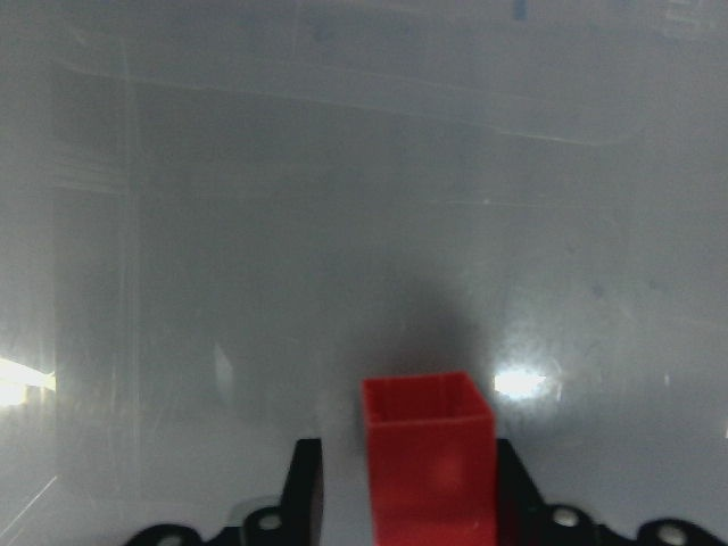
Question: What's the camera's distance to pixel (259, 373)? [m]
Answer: From the lens, pixel (259, 373) is about 0.160 meters away.

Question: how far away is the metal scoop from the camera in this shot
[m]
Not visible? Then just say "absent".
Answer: absent

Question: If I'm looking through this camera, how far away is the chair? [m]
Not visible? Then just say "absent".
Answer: absent

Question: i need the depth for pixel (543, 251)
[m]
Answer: The scene depth at pixel (543, 251) is 0.161 meters.

